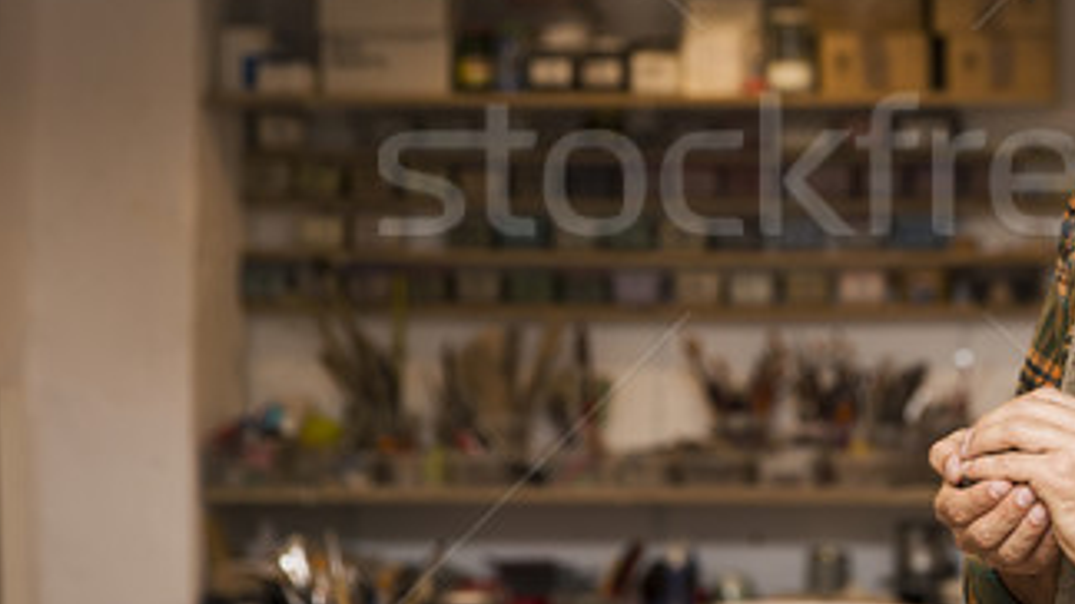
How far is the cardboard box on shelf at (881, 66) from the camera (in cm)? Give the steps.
Endpoints: (817, 66), (932, 67)
Physical span: about 28.6 cm
Span in pixels = sqrt((932 - 817)^2 + (67 - 66)^2) = 115 px
Focal length: about 2280 px
Distance from the camera = focal length * physical span / span in pixels = 2280 * 28.6 / 115 = 567.0 cm
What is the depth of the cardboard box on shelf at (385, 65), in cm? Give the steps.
Endpoints: (319, 65), (452, 65)
Physical span: about 33.5 cm
Span in pixels = 452 - 319 = 133 px
Distance from the camera = focal length * physical span / span in pixels = 2280 * 33.5 / 133 = 574.3 cm
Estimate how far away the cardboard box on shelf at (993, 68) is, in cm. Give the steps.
Endpoints: (942, 66), (1058, 69)
Physical span: about 28.8 cm
Span in pixels = sqrt((1058 - 942)^2 + (69 - 66)^2) = 116 px
Distance from the camera = focal length * physical span / span in pixels = 2280 * 28.8 / 116 = 566.1 cm
